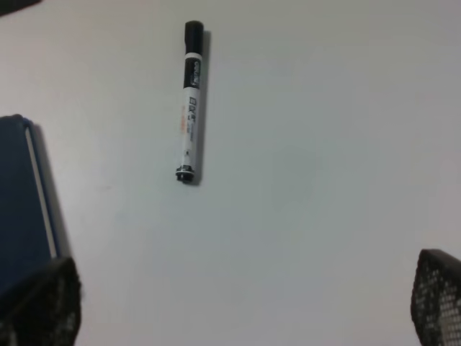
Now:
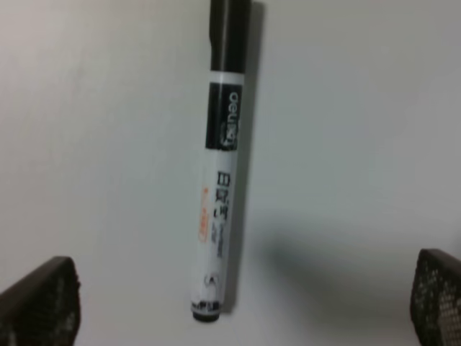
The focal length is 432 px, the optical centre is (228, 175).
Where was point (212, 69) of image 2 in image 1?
[186, 53]
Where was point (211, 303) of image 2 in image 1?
[187, 166]
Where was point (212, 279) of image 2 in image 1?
[187, 152]
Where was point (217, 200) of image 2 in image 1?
[190, 111]
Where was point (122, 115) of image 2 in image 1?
[140, 82]
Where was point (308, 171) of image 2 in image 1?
[237, 105]
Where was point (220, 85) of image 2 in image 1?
[190, 58]
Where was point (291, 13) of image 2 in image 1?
[223, 35]
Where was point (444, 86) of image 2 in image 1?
[298, 63]
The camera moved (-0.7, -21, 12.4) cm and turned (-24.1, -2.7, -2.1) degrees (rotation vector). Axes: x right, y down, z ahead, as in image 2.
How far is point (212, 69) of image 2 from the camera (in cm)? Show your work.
Same point in image 1: (186, 53)
Lens distortion: small
Corrected for the turn = (186, 53) rotated by (24.1, 2.7, 2.1) degrees = (208, -186)
Disparity in y = -186 - 69 = -255 px
Pixels from centre = -186 - 175 = -361 px
Depth = (focal length * move down - pixels from centre * move ahead) / disparity = (432 * (-21) - (-361) * 12.4) / (-255) = (-9072 - (-4476.4)) / (-255) = -4595.6 / (-255) = 18.0 cm
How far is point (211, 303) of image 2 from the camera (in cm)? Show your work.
Same point in image 1: (187, 166)
Lens distortion: small
Corrected for the turn = (187, 166) rotated by (24.1, 2.7, 2.1) degrees = (209, -30)
Disparity in y = -30 - 303 = -333 px
Pixels from centre = -30 - 175 = -205 px
Depth = (focal length * move down - pixels from centre * move ahead) / disparity = (432 * (-21) - (-205) * 12.4) / (-333) = (-9072 - (-2542)) / (-333) = -6530 / (-333) = 19.6 cm
